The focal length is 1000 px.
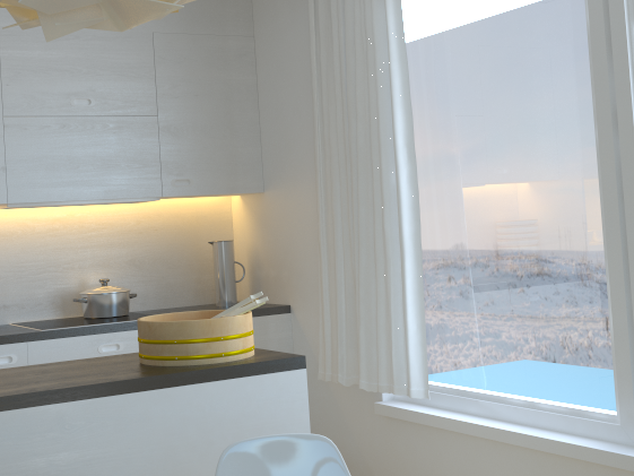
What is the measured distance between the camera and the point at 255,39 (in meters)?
5.37

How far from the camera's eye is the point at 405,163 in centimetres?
427

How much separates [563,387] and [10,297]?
2765 mm

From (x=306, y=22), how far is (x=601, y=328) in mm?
2172

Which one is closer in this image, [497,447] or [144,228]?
[497,447]

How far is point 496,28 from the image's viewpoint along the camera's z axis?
3.96 m

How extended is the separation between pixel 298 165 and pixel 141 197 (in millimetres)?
813

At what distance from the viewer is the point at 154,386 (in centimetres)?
289

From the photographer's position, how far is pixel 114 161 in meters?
4.94

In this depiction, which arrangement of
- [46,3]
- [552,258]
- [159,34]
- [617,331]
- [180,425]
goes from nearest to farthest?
[46,3], [180,425], [617,331], [552,258], [159,34]

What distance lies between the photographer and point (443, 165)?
4.28m

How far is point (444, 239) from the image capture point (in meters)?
4.31

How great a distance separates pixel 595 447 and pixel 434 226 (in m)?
1.21

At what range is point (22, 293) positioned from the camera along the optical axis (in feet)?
16.6

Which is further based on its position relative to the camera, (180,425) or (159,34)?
(159,34)

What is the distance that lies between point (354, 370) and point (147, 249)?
148 cm

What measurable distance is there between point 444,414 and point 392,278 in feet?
1.96

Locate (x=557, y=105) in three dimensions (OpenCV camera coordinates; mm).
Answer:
(877, -486, 3721)

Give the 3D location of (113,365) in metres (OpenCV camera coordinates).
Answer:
(-0.65, 0.41, 3.16)

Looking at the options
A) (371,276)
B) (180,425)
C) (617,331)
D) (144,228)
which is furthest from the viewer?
(144,228)

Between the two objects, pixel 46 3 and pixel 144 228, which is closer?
pixel 46 3

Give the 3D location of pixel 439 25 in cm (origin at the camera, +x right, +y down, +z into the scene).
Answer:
(51, -90, 424)

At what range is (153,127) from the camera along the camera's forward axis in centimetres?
505
